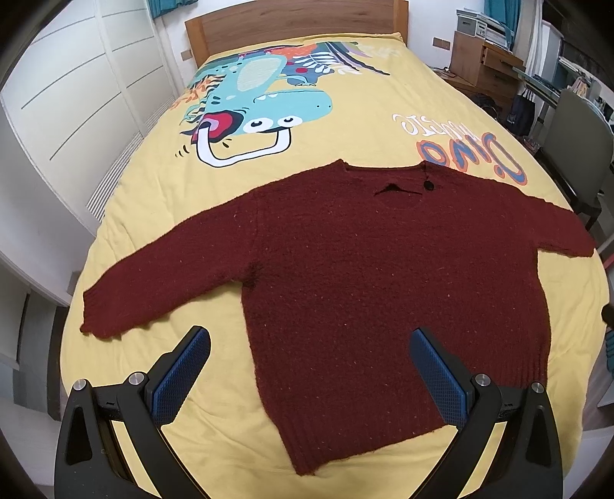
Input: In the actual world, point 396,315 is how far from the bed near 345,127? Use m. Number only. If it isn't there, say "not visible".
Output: 0.471
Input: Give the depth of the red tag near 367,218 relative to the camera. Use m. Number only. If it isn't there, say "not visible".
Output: not visible
